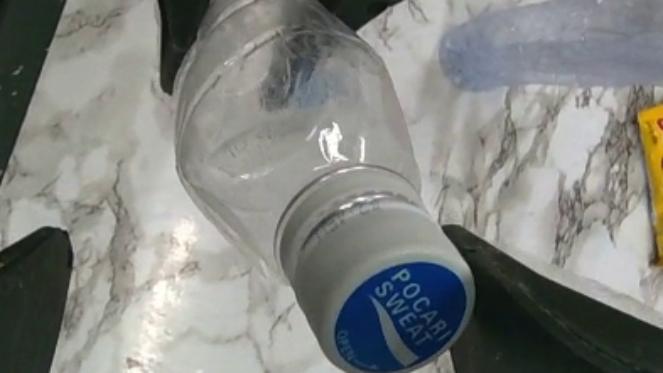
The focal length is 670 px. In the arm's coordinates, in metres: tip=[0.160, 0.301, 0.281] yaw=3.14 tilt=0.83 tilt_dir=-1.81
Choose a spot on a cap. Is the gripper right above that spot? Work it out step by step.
Cap: at (382, 286)
Going straight down, the gripper lands at: (249, 243)
Offset right in the image ~ 0.013 m
Offset up in the image ~ 0.001 m
Image right, in the arm's axes = (cos(yaw), sin(yaw)) = (cos(3.14), sin(3.14)) = (-1.000, 0.002)
Image up, in the arm's axes = (-sin(yaw), cos(yaw)) = (-0.002, -1.000)
Move = offset right * image right + offset up * image up = 0.013 * (-1.000, 0.002) + 0.001 * (-0.002, -1.000) = (-0.013, -0.001) m
New position = tip + move = (0.160, 0.301) + (-0.013, -0.001) = (0.147, 0.300) m
Distance to move = sqrt((-0.013)**2 + (-0.001)**2) = 0.013 m
Lined up (within 0.02 m)? 0.013 < 0.02, so yes
